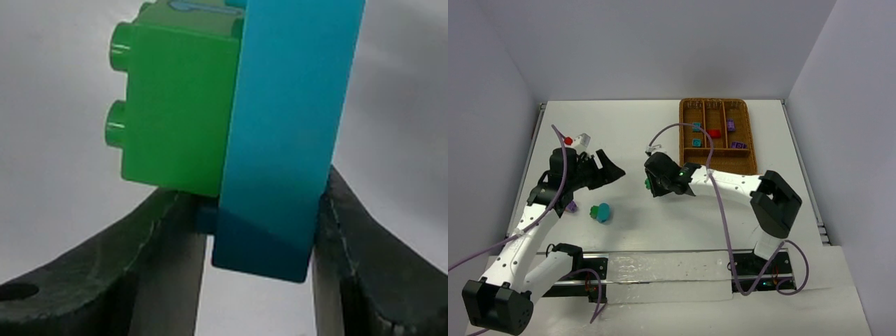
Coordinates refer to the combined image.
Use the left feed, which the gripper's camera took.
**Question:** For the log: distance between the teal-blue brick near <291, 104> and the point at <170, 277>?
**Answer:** About 1.4 inches, straight-line.

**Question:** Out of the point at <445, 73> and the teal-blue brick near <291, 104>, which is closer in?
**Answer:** Pretty sure it's the teal-blue brick near <291, 104>.

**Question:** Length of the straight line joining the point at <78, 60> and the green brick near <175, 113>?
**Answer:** I'd say 5.5 inches.

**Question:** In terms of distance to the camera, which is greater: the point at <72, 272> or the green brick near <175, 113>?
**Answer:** The green brick near <175, 113> is the more distant one.

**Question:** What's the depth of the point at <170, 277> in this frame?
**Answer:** About 4.0 inches.

